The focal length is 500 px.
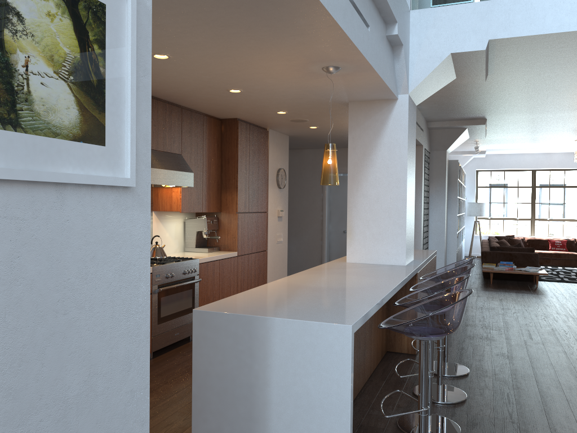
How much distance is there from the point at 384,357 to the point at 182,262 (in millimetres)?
2180

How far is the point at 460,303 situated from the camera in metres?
2.46

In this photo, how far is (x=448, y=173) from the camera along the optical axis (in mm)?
10336

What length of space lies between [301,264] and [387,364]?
500 centimetres

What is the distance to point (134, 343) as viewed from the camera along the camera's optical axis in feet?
4.13

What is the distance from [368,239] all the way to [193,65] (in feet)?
7.90

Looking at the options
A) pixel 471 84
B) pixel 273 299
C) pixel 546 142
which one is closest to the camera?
pixel 273 299

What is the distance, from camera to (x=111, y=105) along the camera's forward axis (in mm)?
1152

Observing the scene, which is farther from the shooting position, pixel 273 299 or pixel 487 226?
pixel 487 226

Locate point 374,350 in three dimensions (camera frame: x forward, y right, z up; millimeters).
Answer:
(4355, 749, -1166)

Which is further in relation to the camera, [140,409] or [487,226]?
[487,226]

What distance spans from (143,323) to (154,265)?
3785mm

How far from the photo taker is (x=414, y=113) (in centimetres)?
530

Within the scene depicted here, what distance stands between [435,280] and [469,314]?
307 centimetres

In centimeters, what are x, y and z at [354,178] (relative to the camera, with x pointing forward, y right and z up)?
(510, 67, 39)

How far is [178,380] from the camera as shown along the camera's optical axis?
4.09 meters

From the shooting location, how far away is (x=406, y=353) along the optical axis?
193 inches

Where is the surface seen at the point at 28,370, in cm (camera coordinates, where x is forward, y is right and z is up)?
(97, -50, -30)

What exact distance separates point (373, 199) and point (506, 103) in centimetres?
370

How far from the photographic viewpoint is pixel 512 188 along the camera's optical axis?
1464 centimetres

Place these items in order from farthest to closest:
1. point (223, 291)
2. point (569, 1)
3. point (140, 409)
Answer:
point (223, 291) → point (569, 1) → point (140, 409)

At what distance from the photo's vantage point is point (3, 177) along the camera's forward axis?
89 centimetres

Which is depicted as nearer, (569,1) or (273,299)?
(273,299)
